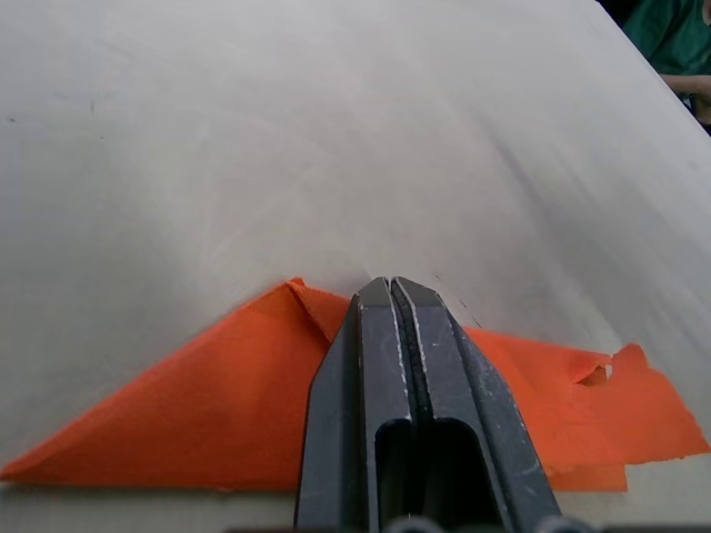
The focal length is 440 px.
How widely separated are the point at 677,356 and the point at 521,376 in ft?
0.339

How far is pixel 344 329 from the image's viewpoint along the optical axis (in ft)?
0.259

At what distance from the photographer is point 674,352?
0.555ft

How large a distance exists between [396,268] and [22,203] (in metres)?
0.084

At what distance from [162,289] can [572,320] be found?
0.128 m

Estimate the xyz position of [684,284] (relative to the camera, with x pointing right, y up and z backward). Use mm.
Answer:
(161, -12, -209)

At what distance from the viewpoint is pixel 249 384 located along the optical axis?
0.260 ft

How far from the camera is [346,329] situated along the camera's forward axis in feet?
0.259

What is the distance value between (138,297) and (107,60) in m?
0.064

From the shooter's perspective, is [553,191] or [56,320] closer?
[56,320]

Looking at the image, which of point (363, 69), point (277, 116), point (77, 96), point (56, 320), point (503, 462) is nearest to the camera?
point (503, 462)

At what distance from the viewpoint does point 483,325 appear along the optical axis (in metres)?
0.125

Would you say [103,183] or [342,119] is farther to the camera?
[342,119]

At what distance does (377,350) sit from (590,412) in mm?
78

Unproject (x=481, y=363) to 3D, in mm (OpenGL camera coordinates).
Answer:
(20, -16, -69)

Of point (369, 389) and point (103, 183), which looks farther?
point (103, 183)

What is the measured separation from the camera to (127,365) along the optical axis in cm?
7.9

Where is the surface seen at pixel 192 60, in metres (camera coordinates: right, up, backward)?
(-0.045, 0.055, -0.122)

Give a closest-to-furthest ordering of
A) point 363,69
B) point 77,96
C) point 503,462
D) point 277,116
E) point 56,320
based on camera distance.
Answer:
1. point 503,462
2. point 56,320
3. point 77,96
4. point 277,116
5. point 363,69

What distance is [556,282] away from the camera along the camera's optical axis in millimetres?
153

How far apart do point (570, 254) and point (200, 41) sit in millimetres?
148

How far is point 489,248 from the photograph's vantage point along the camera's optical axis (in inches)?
5.66

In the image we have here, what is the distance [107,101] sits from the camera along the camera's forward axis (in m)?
0.102
